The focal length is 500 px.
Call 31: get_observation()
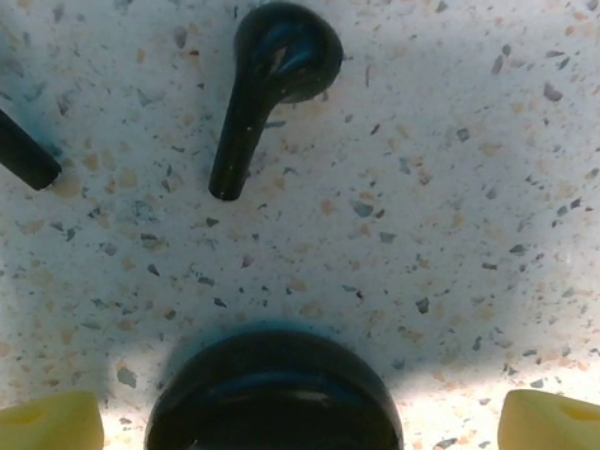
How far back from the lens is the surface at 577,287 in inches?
4.0

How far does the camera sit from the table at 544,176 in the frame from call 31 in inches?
3.7

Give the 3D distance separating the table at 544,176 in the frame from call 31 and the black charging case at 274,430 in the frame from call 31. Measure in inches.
2.7

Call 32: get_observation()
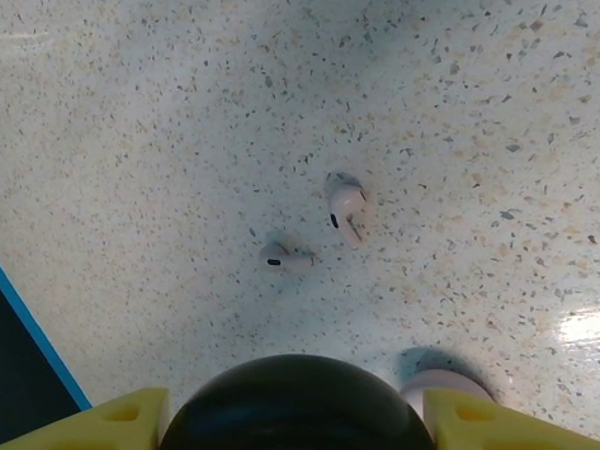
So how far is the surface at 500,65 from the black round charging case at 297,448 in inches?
5.9

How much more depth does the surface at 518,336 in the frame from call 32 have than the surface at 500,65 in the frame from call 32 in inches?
1.5

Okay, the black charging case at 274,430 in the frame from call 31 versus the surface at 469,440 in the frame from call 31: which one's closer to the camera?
black charging case at 274,430 in the frame from call 31

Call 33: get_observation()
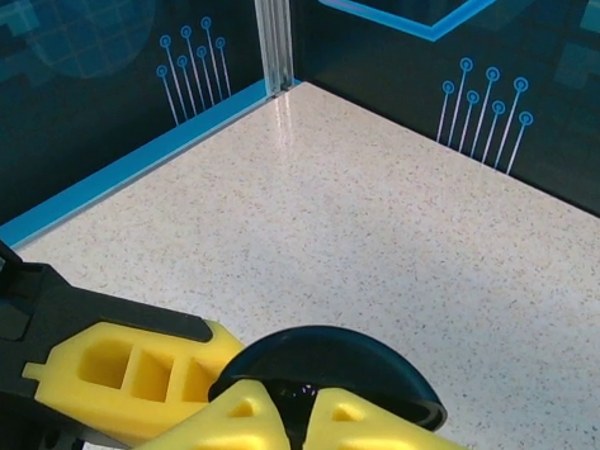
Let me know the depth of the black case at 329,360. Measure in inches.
3.7

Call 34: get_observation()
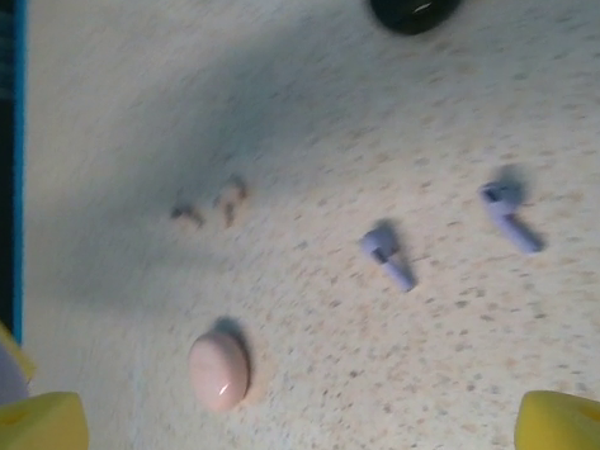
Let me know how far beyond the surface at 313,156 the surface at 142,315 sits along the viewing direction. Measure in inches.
5.3

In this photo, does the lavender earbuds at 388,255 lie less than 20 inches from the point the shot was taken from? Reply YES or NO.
YES.

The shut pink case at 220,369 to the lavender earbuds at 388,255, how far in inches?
5.4

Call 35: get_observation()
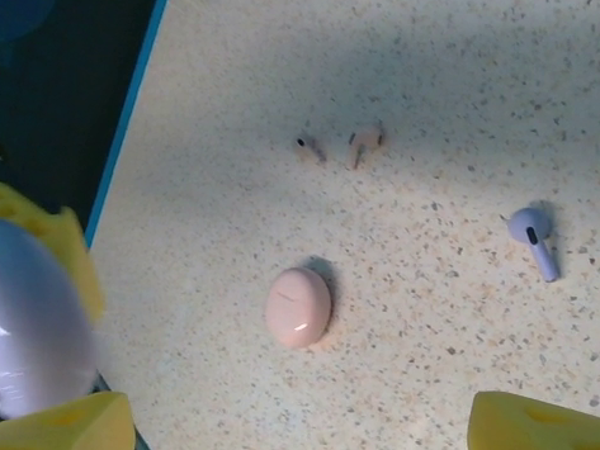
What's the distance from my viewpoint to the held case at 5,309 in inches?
3.6

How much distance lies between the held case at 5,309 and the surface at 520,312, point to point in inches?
7.7

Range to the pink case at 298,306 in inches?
11.5

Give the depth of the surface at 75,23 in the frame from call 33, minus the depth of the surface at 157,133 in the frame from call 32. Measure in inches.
12.7

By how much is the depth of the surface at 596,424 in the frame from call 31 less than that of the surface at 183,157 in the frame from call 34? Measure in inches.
11.7

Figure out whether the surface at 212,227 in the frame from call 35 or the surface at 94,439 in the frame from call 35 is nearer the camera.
surface at 94,439 in the frame from call 35

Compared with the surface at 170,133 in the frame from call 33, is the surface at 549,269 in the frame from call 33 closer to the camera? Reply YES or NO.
YES.

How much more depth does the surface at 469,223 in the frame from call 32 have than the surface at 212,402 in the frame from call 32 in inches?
4.9

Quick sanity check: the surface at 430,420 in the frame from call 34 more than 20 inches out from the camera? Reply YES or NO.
NO.

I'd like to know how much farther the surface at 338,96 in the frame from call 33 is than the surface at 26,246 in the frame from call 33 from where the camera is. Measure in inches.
7.7

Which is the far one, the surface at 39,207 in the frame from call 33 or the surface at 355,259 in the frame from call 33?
surface at 39,207 in the frame from call 33

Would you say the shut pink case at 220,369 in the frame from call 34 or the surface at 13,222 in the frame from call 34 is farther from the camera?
surface at 13,222 in the frame from call 34

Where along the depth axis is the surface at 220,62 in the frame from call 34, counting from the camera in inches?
13.4

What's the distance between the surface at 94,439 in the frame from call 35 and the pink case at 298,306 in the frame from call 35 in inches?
8.6

